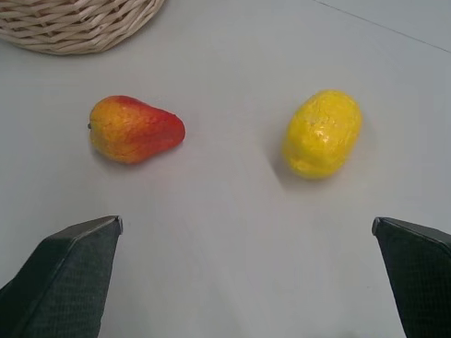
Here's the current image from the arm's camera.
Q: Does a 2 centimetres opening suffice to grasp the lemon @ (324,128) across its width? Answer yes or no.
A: No.
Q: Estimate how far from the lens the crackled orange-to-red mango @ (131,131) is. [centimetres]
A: 26.8
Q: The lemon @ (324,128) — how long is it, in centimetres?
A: 7.4
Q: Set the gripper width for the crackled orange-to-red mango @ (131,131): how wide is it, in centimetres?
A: 6.6
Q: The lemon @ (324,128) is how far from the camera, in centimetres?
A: 26.3
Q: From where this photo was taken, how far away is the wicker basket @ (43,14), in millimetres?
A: 313
